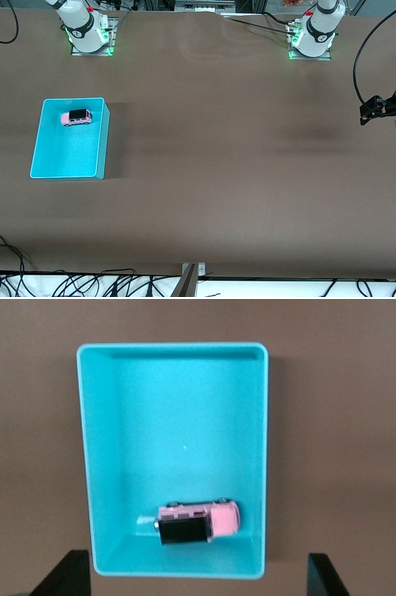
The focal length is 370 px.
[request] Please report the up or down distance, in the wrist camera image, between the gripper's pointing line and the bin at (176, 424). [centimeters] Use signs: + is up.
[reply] 1.3
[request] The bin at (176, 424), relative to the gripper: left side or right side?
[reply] left
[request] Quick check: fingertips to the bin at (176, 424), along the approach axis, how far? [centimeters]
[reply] 42.0
